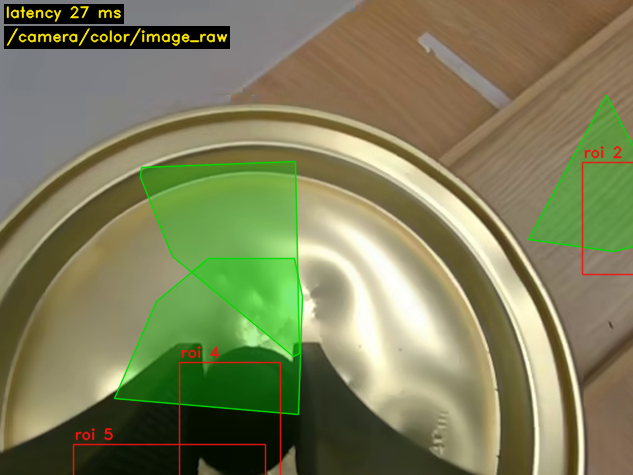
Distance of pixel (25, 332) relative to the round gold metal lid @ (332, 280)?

Approx. 90 mm

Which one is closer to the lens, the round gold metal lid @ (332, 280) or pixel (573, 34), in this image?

The round gold metal lid @ (332, 280)

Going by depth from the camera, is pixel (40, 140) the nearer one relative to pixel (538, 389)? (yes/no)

No

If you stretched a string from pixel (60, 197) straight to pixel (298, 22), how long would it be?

Approx. 298 mm

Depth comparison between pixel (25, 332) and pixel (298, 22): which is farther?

Pixel (298, 22)

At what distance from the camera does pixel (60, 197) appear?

Approx. 142 mm

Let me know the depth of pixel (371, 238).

Approx. 147 mm

